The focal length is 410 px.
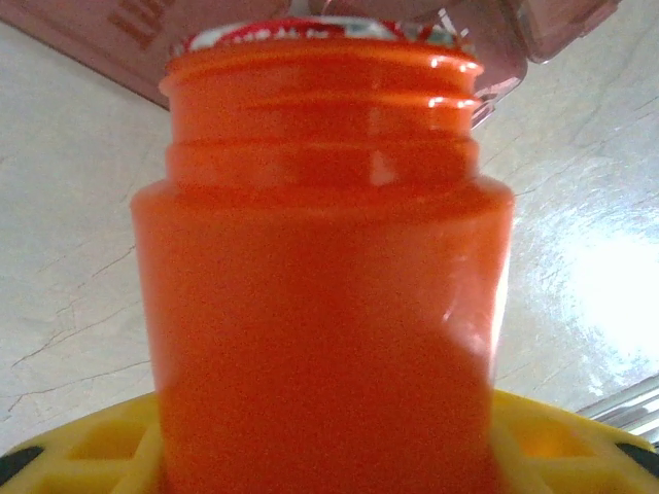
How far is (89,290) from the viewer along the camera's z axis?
0.115 metres

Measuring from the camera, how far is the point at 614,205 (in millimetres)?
147

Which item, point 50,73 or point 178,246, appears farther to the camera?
point 50,73

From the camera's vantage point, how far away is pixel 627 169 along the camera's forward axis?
13.7 cm

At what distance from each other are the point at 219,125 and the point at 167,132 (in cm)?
4.8

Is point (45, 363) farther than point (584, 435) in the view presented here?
Yes

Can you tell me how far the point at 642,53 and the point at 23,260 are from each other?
17.7 cm

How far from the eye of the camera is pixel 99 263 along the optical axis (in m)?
0.111

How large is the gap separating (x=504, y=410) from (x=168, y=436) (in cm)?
5.6

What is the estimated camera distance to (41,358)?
0.126 metres

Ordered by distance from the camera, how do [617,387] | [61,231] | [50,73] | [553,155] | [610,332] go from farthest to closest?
1. [617,387]
2. [610,332]
3. [553,155]
4. [61,231]
5. [50,73]

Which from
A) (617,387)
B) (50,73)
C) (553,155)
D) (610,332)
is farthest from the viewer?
(617,387)

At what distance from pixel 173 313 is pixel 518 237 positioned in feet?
0.421

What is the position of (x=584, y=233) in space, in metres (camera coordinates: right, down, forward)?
(0.099, -0.006, 0.153)

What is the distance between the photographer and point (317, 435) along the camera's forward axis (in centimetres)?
5.2

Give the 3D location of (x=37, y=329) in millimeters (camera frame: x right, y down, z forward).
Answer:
(-85, 24, 119)

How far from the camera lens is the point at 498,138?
0.117m

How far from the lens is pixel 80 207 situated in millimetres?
100

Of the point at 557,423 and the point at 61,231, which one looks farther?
the point at 61,231

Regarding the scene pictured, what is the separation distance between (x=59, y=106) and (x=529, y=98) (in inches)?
4.60

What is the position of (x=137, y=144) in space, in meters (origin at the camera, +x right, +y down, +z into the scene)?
(-0.043, -0.024, 0.094)

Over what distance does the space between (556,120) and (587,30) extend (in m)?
0.043

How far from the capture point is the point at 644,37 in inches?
4.27
